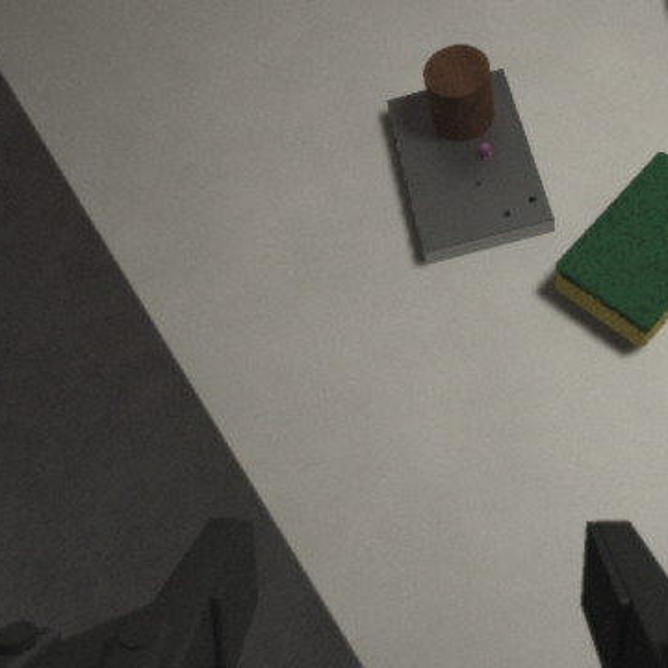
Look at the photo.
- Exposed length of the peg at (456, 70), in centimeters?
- 4.5 cm
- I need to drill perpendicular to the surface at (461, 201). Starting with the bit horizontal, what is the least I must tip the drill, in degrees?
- 90 degrees
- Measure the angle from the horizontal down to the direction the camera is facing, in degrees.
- 62 degrees
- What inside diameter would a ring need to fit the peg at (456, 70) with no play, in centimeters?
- 4.3 cm
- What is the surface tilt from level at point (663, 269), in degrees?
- 0 degrees
